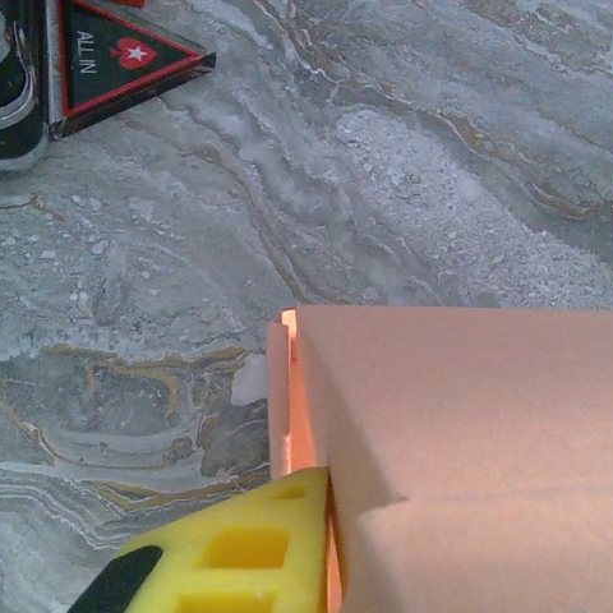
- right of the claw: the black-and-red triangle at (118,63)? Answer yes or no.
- No.
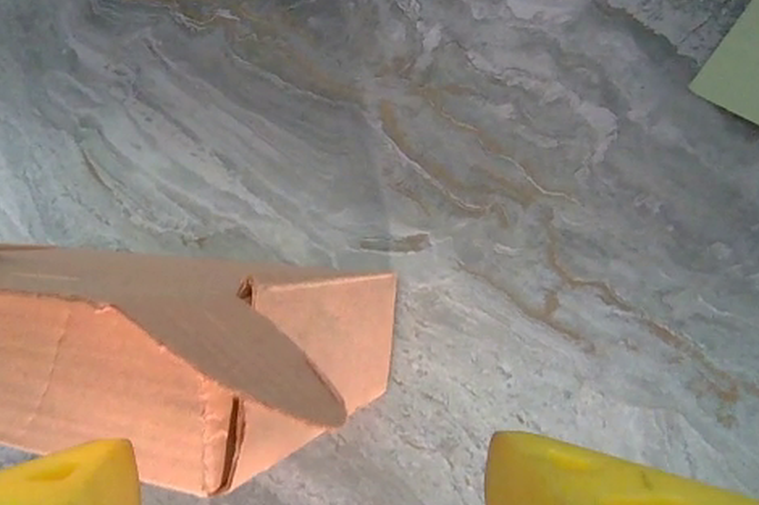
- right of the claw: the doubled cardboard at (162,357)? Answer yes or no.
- No.
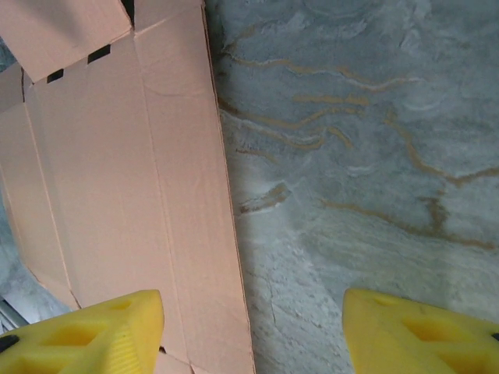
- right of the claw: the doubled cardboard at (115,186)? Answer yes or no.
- No.
